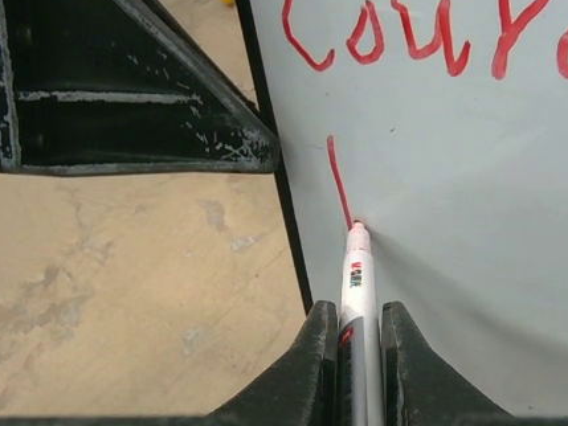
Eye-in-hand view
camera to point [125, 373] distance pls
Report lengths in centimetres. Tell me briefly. The distance from the camera to point [125, 373] is 36.5 cm.
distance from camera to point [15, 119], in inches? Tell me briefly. The estimated depth of point [15, 119] from the camera is 6.9 in.
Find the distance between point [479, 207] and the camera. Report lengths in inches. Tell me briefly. In camera coordinates, point [479, 207] has a depth of 6.7 in.
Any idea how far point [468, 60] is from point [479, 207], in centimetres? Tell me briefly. Point [479, 207] lies at a distance from point [468, 60] of about 4.5 cm.
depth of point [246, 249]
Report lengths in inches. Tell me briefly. The camera sees point [246, 249] at a depth of 14.9 in.
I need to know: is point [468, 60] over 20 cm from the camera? No
